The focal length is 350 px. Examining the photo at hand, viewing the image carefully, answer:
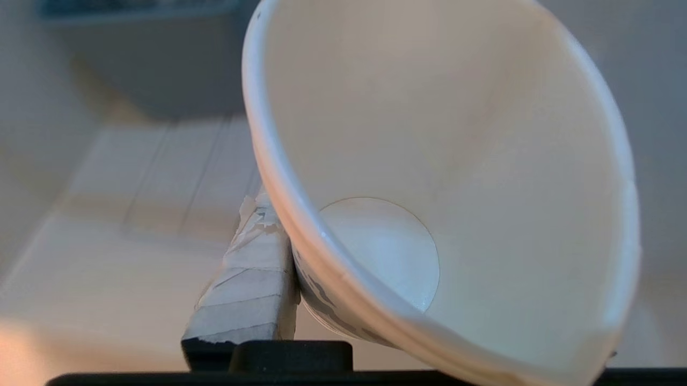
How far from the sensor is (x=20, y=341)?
219 mm

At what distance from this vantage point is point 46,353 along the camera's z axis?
216mm

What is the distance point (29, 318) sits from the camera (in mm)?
225

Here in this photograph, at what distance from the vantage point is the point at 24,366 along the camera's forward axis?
21.4 centimetres

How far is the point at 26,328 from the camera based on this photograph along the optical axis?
22.3 centimetres

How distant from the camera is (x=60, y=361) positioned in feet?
0.703
